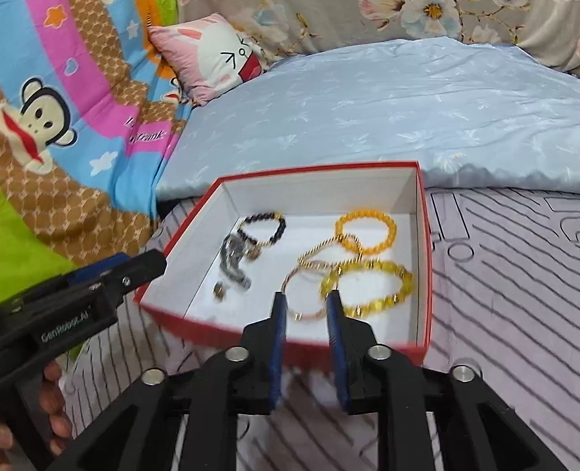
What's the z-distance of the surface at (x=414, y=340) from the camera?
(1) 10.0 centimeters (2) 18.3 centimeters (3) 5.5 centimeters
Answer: (2) 18.3 centimeters
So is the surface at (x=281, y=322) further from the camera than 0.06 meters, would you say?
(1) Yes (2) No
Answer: (1) Yes
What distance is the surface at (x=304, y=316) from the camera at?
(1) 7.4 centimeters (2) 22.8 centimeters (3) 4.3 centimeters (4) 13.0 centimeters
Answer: (2) 22.8 centimeters
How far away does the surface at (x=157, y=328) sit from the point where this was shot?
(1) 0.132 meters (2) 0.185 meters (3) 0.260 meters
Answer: (3) 0.260 meters
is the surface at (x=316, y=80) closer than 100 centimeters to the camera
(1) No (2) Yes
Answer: (2) Yes
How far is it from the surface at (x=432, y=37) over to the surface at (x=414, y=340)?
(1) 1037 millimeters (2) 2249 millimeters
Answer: (1) 1037 millimeters
